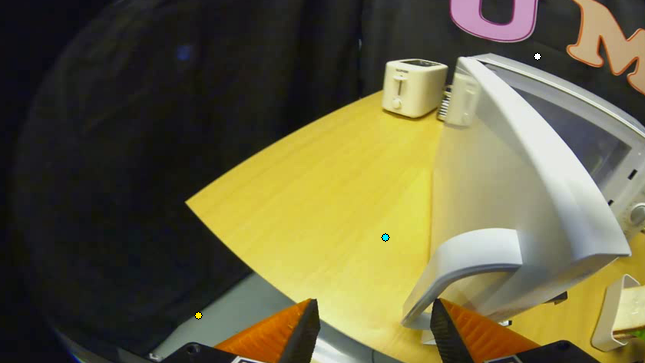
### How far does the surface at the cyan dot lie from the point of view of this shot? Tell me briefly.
12.7 in, roughly.

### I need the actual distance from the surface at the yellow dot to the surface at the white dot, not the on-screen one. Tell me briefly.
Looks like 67.0 in.

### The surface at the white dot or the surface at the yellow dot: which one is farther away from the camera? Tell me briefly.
My answer is the surface at the yellow dot.

